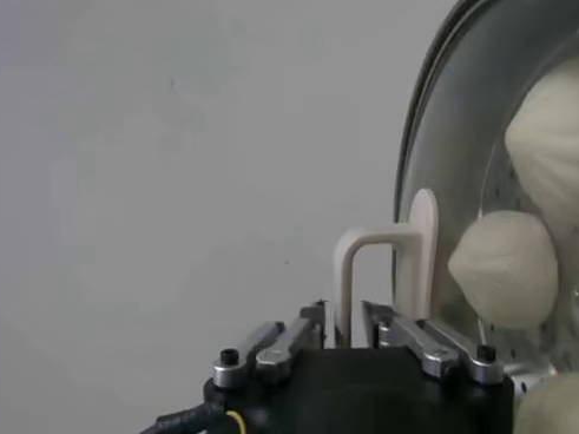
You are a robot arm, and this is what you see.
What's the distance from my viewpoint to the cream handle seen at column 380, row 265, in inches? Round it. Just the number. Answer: 20
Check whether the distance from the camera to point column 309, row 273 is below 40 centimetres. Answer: No.
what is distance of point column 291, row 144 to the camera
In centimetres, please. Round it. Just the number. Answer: 49
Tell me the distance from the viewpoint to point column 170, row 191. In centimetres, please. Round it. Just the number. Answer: 52
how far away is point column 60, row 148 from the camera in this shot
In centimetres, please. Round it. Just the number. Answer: 53
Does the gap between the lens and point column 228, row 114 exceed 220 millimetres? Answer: Yes.
